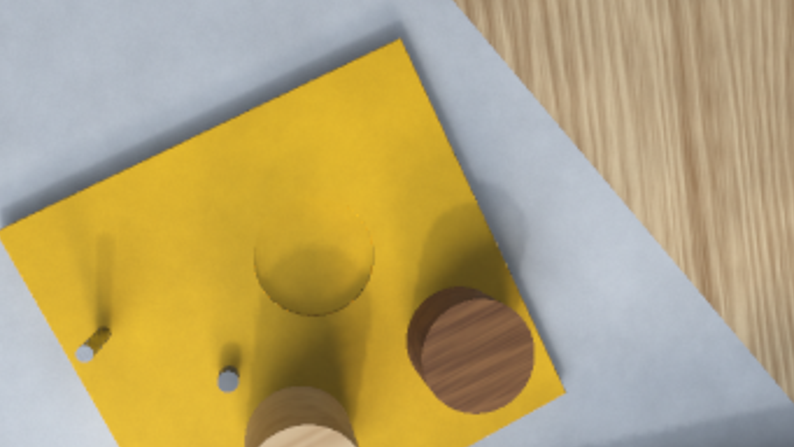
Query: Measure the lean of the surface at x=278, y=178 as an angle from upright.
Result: 90°
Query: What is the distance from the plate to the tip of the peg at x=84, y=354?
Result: 3 centimetres
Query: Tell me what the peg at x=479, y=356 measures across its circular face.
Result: 4 centimetres
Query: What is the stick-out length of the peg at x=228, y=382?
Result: 1 centimetre
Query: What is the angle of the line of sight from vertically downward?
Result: 10°
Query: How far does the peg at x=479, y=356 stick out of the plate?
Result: 3 centimetres
